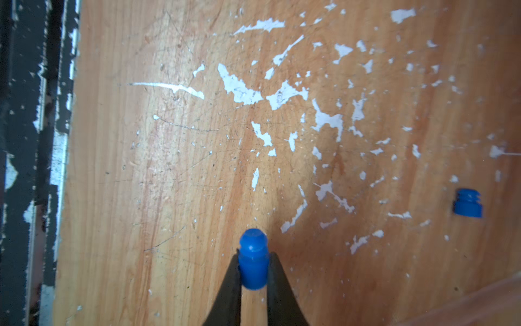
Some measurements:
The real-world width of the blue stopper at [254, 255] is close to 1.4 centimeters.
